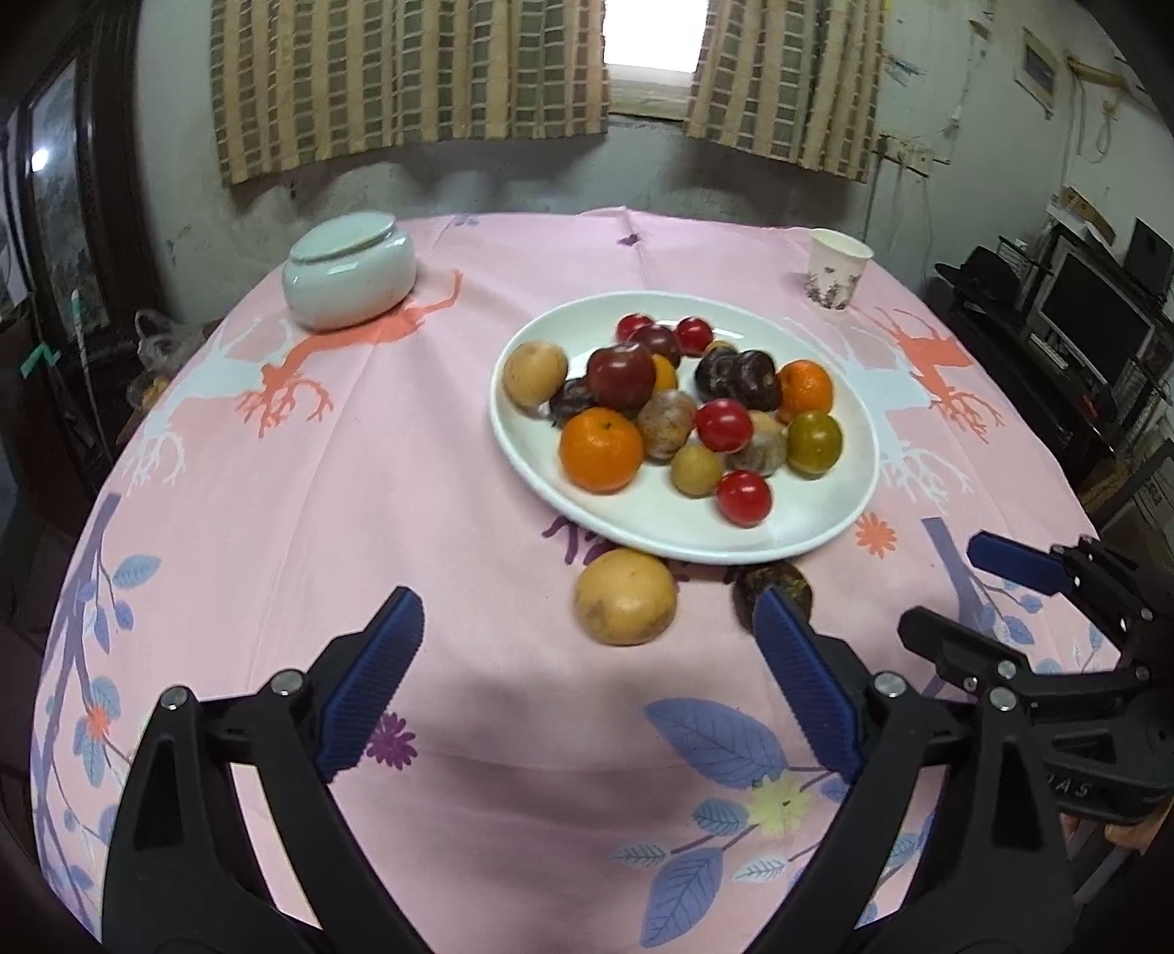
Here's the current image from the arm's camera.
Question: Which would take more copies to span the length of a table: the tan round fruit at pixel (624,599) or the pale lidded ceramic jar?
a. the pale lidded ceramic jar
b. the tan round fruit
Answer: b

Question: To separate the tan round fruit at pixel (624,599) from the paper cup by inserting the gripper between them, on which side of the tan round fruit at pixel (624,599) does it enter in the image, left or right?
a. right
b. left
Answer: a

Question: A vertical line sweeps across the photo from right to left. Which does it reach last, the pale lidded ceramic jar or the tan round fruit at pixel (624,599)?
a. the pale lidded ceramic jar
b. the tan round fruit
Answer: a

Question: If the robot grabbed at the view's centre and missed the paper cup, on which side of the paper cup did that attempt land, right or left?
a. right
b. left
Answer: b

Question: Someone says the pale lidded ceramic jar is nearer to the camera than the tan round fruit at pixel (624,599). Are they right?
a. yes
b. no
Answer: b

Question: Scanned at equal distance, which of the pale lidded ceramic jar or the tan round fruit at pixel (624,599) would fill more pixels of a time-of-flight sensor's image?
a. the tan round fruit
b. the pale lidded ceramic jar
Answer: b

